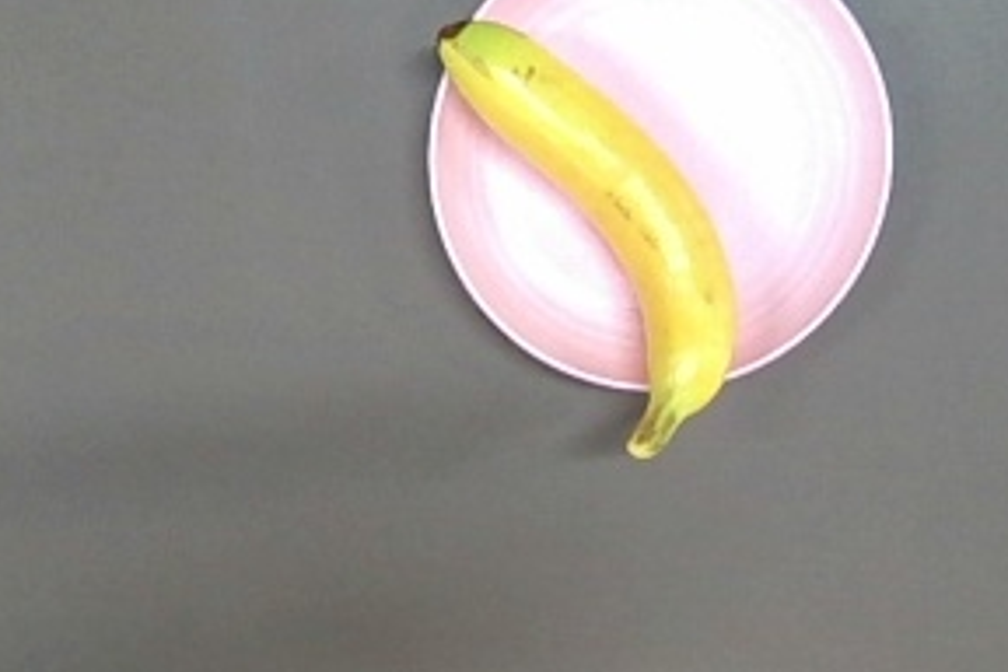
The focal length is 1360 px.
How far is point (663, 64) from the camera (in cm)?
58.6
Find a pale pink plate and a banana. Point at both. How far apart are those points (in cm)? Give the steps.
Pale pink plate: at (694, 19), depth: about 58.1 cm
Banana: at (547, 113), depth: about 54.8 cm
Difference across the image: about 8.1 cm
Depth difference = 58.1 - 54.8 = 3.3 cm
Straight-line distance = sqrt(difference across the image^2 + depth difference^2) = sqrt(8.1^2 + 3.3^2) = 8.7 cm
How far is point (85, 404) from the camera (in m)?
0.62
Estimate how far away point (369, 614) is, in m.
0.65
